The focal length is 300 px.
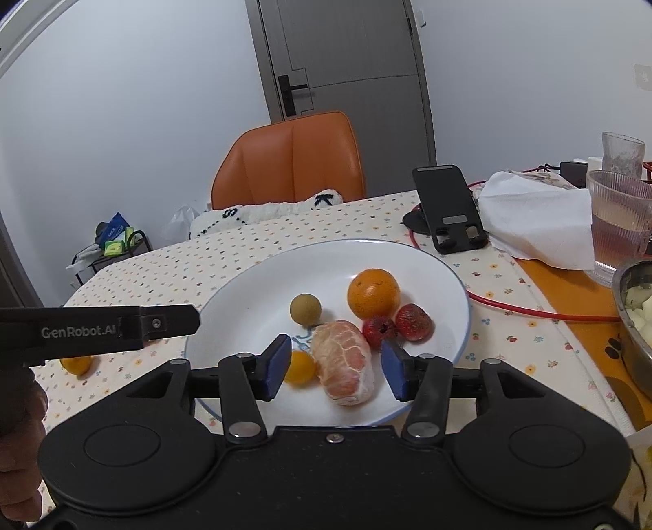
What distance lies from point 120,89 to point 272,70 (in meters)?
0.981

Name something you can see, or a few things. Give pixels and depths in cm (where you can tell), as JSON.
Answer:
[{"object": "crumpled tissue", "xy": [538, 222], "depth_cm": 24.5}, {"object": "ribbed glass", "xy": [620, 224]}, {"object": "plate", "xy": [245, 294], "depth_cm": 27.1}, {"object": "peeled pomelo segment", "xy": [346, 373], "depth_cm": 17.8}, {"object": "small yellow fruit", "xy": [301, 367], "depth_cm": 19.2}, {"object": "black phone stand", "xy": [450, 208], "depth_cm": 33.3}]

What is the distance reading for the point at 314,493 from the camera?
40 millimetres

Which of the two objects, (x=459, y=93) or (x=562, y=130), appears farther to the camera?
(x=459, y=93)

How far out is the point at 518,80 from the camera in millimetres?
720

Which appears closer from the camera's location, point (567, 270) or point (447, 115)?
point (567, 270)

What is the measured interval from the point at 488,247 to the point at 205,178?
170.3 centimetres

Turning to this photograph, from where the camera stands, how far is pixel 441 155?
5.155ft

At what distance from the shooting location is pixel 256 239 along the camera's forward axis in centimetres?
45.8

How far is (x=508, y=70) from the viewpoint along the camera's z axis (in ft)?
2.450

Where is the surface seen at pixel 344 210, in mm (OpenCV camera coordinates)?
(15, -96, 489)

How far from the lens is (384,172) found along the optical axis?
5.614 ft

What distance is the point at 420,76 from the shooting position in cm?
142.8

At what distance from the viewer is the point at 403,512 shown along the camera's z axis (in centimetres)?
3.6

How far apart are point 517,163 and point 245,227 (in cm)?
94.7

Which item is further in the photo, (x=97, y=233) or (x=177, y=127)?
(x=97, y=233)

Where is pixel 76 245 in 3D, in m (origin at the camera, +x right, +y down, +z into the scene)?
(-1.994, -0.183, 1.704)

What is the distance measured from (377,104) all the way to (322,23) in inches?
22.63
